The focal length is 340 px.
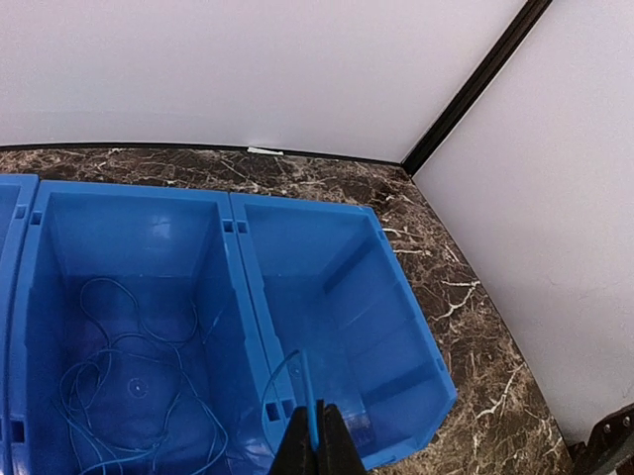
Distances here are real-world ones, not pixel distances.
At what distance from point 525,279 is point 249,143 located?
567mm

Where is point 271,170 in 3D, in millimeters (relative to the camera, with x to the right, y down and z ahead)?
(-55, -102, 501)

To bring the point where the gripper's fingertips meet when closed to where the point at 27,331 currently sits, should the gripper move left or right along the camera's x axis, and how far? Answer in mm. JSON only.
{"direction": "left", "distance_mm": 158}

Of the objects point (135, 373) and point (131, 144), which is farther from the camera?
point (131, 144)

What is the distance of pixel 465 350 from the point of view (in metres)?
0.442

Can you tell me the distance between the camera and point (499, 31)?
50.9 centimetres

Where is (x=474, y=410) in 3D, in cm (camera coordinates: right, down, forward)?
(22.1, 22.9, 37.8)

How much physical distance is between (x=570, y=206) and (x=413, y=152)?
0.373 m

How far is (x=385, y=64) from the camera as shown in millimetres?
508

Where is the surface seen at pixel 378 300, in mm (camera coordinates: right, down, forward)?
(67, 59, 318)

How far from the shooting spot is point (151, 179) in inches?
15.16

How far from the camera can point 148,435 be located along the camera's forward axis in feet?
0.719

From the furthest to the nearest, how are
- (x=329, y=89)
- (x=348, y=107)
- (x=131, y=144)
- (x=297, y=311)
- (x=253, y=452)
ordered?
1. (x=348, y=107)
2. (x=329, y=89)
3. (x=131, y=144)
4. (x=297, y=311)
5. (x=253, y=452)

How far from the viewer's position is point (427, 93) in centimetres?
60.0

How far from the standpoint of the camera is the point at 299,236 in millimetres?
328

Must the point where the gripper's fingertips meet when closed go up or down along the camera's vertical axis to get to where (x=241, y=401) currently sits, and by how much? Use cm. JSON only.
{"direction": "down", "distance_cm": 5.2}

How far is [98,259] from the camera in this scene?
10.42 inches

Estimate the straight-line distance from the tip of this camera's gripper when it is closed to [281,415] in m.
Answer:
0.099

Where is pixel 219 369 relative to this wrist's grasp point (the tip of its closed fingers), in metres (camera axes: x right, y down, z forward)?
(-0.072, 0.047, 0.152)

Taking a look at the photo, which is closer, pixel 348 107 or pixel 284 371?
pixel 284 371

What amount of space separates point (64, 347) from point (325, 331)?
0.856 ft

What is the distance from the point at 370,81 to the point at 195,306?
452 mm

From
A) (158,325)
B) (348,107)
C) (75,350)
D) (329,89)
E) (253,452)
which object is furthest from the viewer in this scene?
(348,107)

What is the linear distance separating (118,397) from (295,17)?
1.545 feet

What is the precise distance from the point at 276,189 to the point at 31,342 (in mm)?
375

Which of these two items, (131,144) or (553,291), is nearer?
(131,144)

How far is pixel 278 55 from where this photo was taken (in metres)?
0.427
